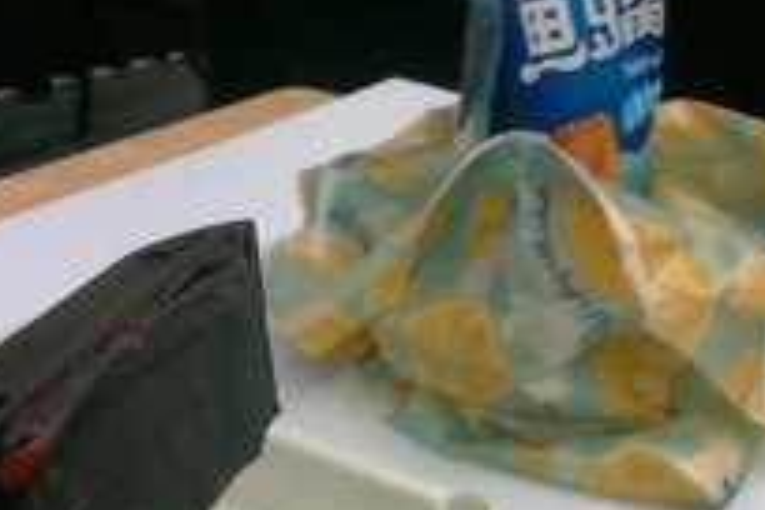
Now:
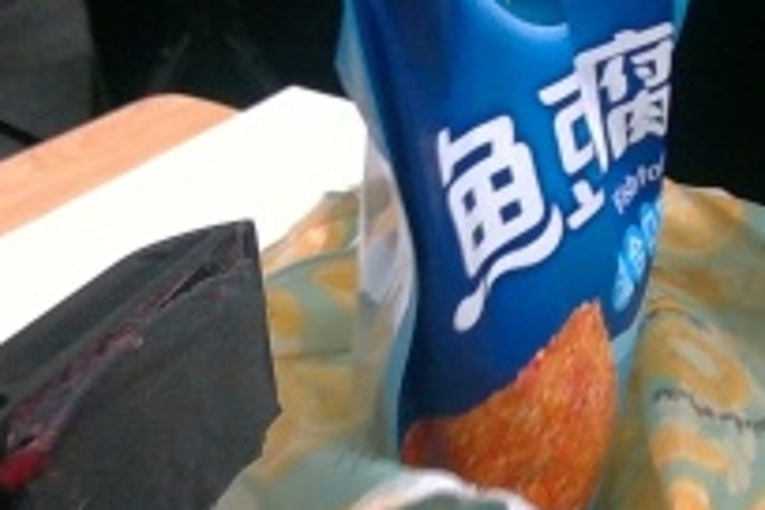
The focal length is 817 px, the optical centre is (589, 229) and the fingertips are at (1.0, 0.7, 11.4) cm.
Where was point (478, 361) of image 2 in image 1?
[534, 107]
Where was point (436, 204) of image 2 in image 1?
[513, 4]
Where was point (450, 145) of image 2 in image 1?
out of view
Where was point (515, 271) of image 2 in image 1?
[556, 70]
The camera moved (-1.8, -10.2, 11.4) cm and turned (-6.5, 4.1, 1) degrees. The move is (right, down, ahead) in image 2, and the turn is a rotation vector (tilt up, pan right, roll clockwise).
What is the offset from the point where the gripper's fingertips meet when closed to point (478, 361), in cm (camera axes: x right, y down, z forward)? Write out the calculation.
In image 1: (534, 107)
Lens distortion: small
With the camera's turn undone = (534, 107) rotated by (6.5, -4.1, -1) degrees = (470, 10)
Shift in y = 10 - 361 = -351 px
Pixels from centre = 10 - 229 = -219 px
Depth = (focal length * move down - pixels from centre * move ahead) / shift = (817 * (-10.2) - (-219) * 11.4) / (-351) = (-8333.4 - (-2496.6)) / (-351) = -5836.8 / (-351) = 16.6 cm
Right of the camera = (x - centre x) * depth / focal length = (478 - 589) * 16.6 / 817 = -2.3 cm
Down from the camera = (y - centre y) * depth / focal length = (361 - 229) * 16.6 / 817 = 2.7 cm
Offset = (right, down, depth) - fingertips = (-2.3, 2.7, 16.6) - (1.0, 0.7, 11.4) = (-3.3, 2.0, 5.2) cm
Between the fingers? no
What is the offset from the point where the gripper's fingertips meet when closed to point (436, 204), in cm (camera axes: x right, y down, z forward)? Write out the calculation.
In image 1: (513, 4)
Lens distortion: small
With the camera's turn undone = (513, 4) rotated by (6.5, -4.1, -1) degrees = (444, -100)
Shift in y = -100 - 204 = -304 px
Pixels from centre = -100 - 229 = -329 px
Depth = (focal length * move down - pixels from centre * move ahead) / shift = (817 * (-10.2) - (-329) * 11.4) / (-304) = (-8333.4 - (-3750.6)) / (-304) = -4582.8 / (-304) = 15.1 cm
Right of the camera = (x - centre x) * depth / focal length = (436 - 589) * 15.1 / 817 = -2.8 cm
Down from the camera = (y - centre y) * depth / focal length = (204 - 229) * 15.1 / 817 = -0.5 cm
Offset = (right, down, depth) - fingertips = (-2.8, -0.5, 15.1) - (1.0, 0.7, 11.4) = (-3.8, -1.2, 3.7) cm
Between the fingers? no
